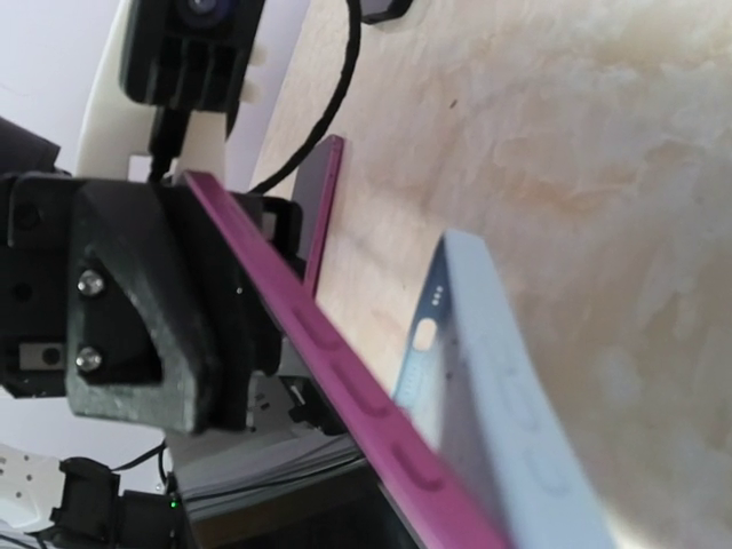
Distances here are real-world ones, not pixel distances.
The spot at pixel column 435, row 133 and the spot at pixel column 498, row 221: distance? 7.9 cm
How far back from the lens is the spot at pixel column 86, row 463? 52.4 cm
Quick check: how far is the spot at pixel column 646, row 444 from the spot at pixel column 86, row 463? 53.8 cm
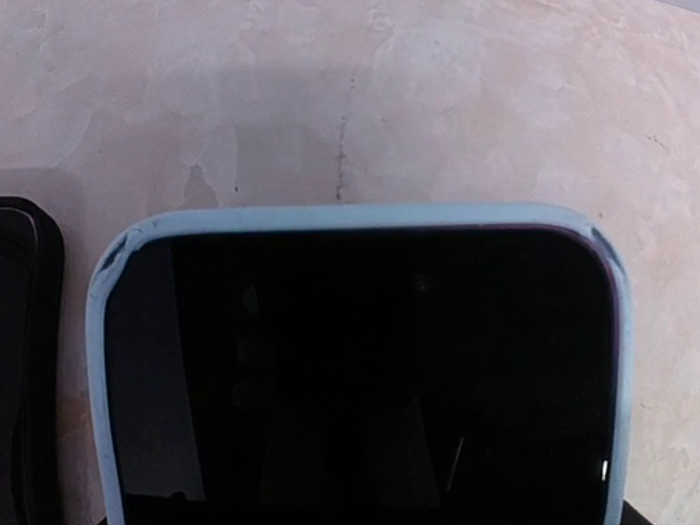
The spot at pixel column 521, row 17 and the spot at pixel column 91, row 149: distance? 13.9 cm
How far back from the lens is the spot at pixel column 689, row 21? 15.0 cm
Quick check: how far is the spot at pixel column 608, row 173 from the spot at pixel column 85, row 65? 16.0 cm
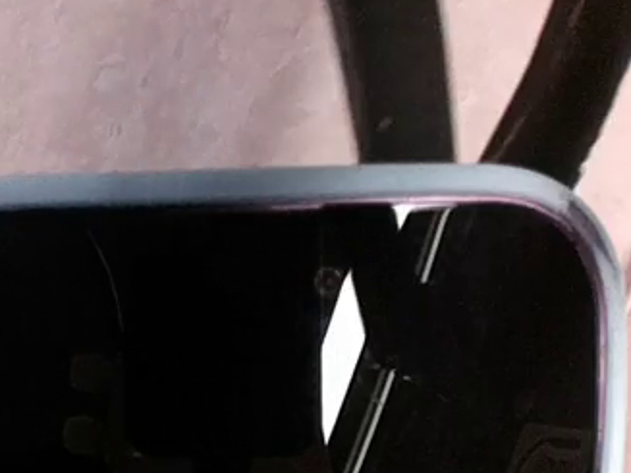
The spot at pixel column 70, row 385 and the spot at pixel column 124, row 66: distance? 29.5 cm
How far back from the lens is the spot at pixel column 548, row 230? 6.0 cm
Quick check: how far is the spot at pixel column 406, row 334 from the spot at pixel column 548, row 230? 1.6 cm
